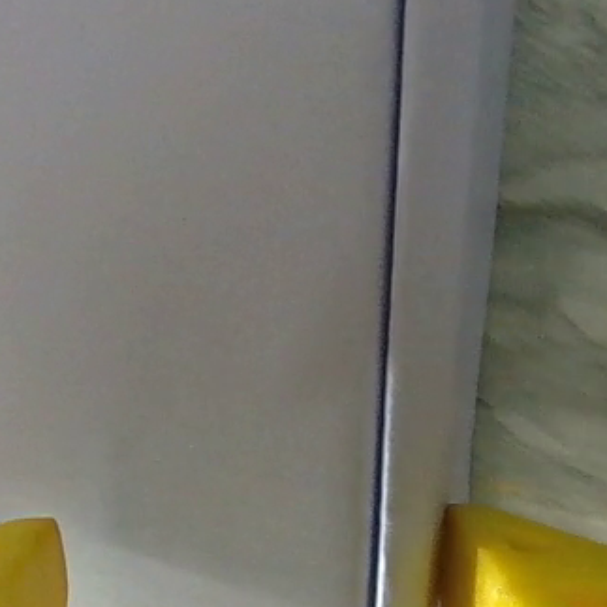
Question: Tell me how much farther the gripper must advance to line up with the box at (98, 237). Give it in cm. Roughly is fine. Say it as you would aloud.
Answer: two centimetres

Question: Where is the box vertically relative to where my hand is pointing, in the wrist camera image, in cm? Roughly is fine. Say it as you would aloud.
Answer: three centimetres up

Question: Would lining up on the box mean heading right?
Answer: no

